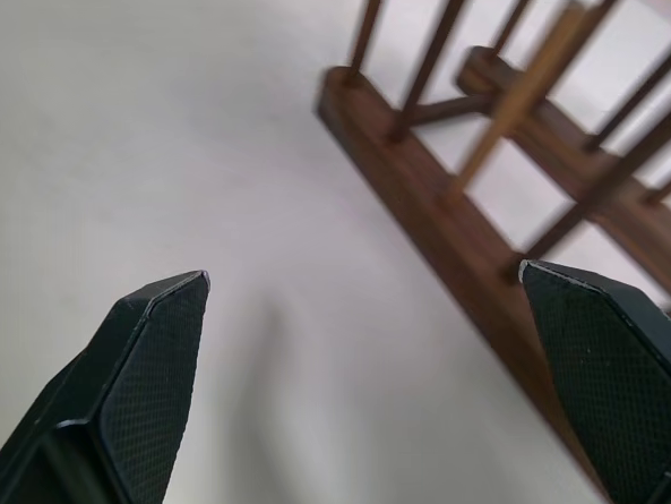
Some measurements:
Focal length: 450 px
- For this photo, is pixel (661, 391) or pixel (550, 359) closer to the camera?
A: pixel (550, 359)
B: pixel (661, 391)
- B
- For this photo, is pixel (482, 276) or pixel (584, 404) closer to the camera?
A: pixel (482, 276)
B: pixel (584, 404)
- B
- For this photo, is pixel (542, 253) or pixel (445, 475) closer to the camera?
A: pixel (445, 475)
B: pixel (542, 253)
- A
- Can you tell how far pixel (557, 468) is from the camera?
A: 0.13 m
B: 0.04 m
C: 0.07 m
D: 0.25 m
- A
- I'm wondering how far pixel (482, 276) is from pixel (542, 253).
A: 0.02 m
B: 0.06 m
C: 0.01 m
D: 0.04 m
- A
- Tell me the distance between pixel (445, 475) and pixel (550, 359).
A: 0.12 m
B: 0.06 m
- B
- What is the Euclidean distance between pixel (557, 468) and pixel (661, 391)?
A: 0.26 m
B: 0.09 m
C: 0.05 m
D: 0.15 m
- B
